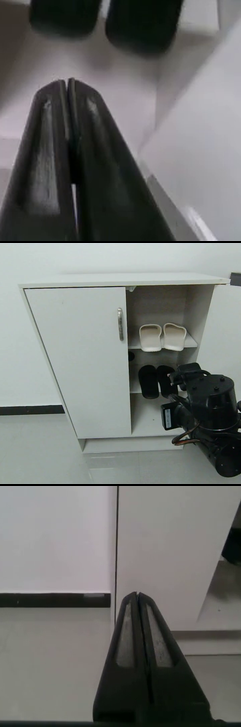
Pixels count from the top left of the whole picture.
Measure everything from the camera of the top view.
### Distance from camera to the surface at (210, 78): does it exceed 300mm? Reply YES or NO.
YES

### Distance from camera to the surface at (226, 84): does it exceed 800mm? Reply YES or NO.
NO

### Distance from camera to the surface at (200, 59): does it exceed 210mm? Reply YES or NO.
YES

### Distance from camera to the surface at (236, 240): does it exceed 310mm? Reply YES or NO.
YES

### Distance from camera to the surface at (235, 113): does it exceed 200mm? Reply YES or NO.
YES

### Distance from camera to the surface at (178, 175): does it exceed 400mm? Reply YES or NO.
YES

